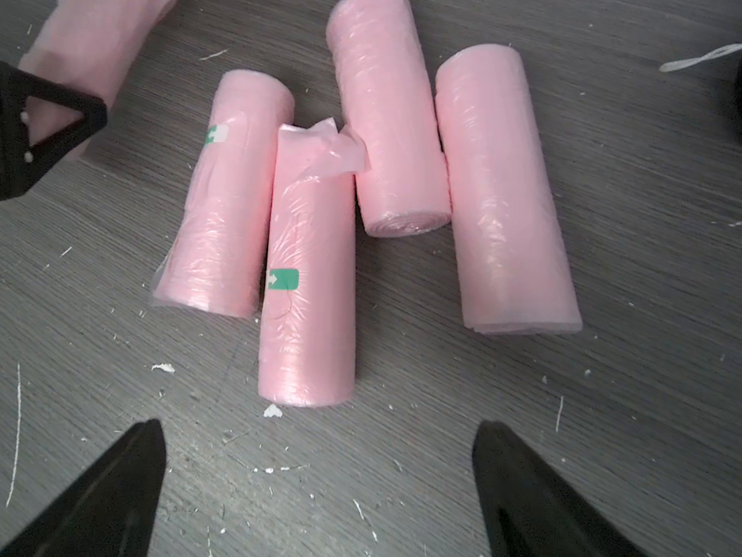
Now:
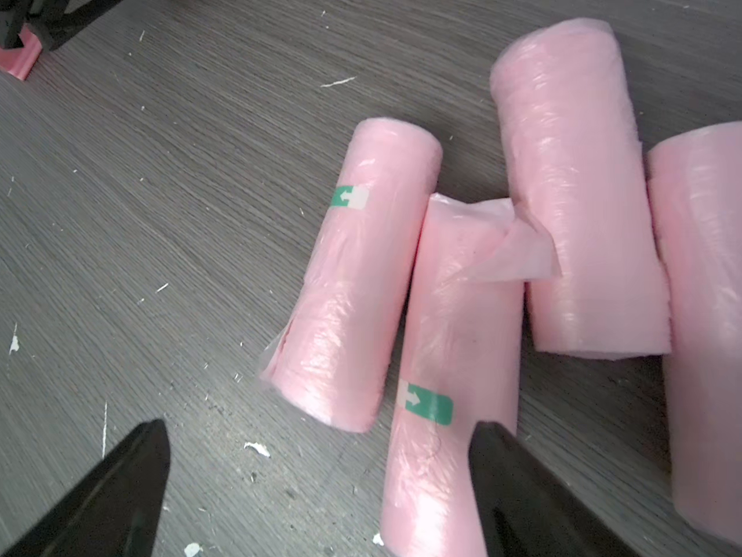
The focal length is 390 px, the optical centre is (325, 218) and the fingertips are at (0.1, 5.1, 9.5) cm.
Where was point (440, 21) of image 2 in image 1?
out of view
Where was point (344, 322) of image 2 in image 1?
[215, 230]
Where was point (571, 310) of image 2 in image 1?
[380, 191]
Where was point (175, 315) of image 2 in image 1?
[81, 272]
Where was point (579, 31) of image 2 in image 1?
out of view
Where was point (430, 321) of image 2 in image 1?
[281, 218]
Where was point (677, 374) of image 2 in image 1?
[456, 227]
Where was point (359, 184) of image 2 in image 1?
[221, 123]
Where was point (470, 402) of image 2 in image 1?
[314, 270]
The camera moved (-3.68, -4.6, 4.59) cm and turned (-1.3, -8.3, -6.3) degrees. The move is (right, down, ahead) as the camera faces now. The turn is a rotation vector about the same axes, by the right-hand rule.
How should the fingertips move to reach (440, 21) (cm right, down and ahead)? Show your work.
In image 1: out of view, so can't triangulate
Depth ~ 25.0 cm
Right of the camera ~ 7.4 cm
Down from the camera ~ -11.8 cm
From the fingertips = (right, down, depth) - fingertips = (7.4, -11.8, 25.0) - (0.1, 5.1, 9.5) = (7.3, -16.9, 15.5) cm
Would the fingertips close on that exact spot? no
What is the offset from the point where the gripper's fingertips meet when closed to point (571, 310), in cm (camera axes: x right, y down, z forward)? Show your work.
In image 1: (380, 191)
Lens distortion: small
Without the rotation = (380, 191) rotated by (1.3, 8.3, 6.3) degrees = (443, 191)
Disparity in x = 443 - 571 = -128 px
Pixels from centre = 443 - 325 = 118 px
Depth = (focal length * move right - pixels from centre * move ahead) / disparity = (390 * (-3.68) - 118 * 4.59) / (-128) = (-1435.2 - 541.62) / (-128) = -1976.82 / (-128) = 15.4 cm
Right of the camera ~ 9.7 cm
Down from the camera ~ 3.4 cm
From the fingertips = (right, down, depth) - fingertips = (9.7, 3.4, 15.4) - (0.1, 5.1, 9.5) = (9.6, -1.7, 5.9) cm
Would the fingertips close on that exact spot? no
